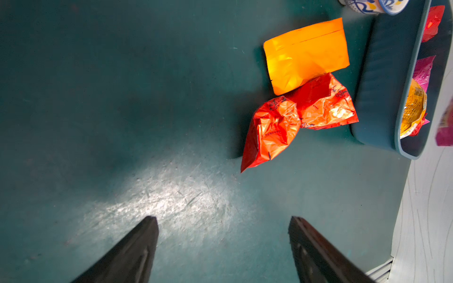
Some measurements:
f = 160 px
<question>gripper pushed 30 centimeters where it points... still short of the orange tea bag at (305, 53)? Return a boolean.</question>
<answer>False</answer>
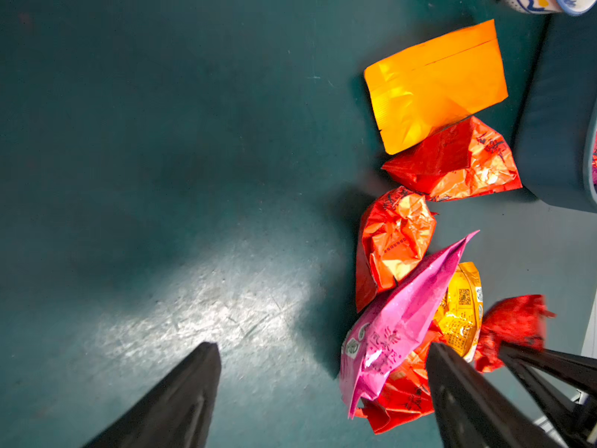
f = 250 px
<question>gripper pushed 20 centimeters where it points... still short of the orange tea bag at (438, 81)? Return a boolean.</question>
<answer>False</answer>
